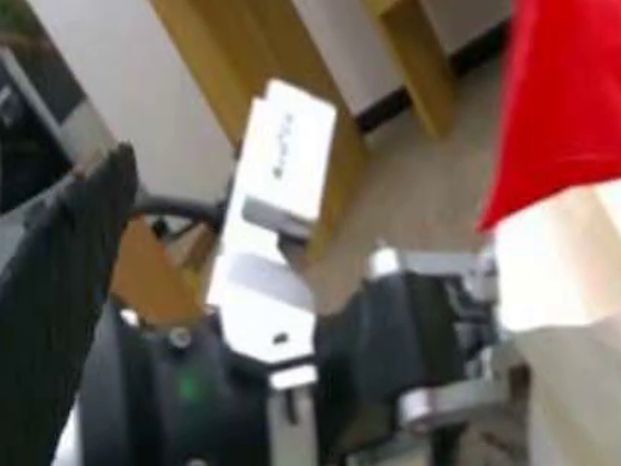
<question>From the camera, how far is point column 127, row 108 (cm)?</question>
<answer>234.2 cm</answer>
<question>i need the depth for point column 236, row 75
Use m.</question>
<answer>1.586 m</answer>
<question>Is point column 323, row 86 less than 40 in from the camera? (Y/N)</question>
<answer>N</answer>
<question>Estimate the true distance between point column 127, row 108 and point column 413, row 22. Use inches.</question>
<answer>42.5 in</answer>
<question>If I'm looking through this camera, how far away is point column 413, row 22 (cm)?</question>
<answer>164.6 cm</answer>
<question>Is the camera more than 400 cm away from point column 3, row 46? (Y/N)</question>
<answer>N</answer>
